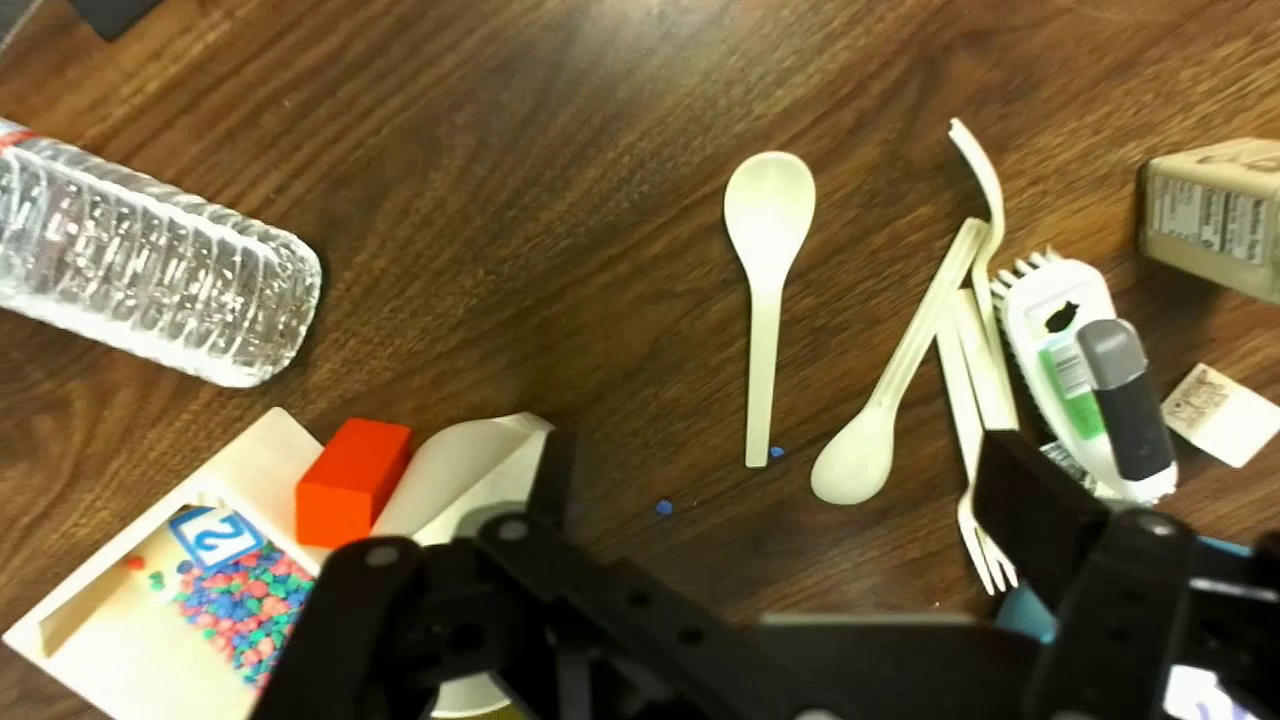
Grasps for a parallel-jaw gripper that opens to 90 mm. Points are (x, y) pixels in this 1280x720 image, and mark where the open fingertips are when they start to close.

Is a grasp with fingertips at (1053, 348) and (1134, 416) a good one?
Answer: No

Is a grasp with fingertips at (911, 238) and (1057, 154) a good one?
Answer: No

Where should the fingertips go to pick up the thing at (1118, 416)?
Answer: [[1032, 402], [1158, 363]]

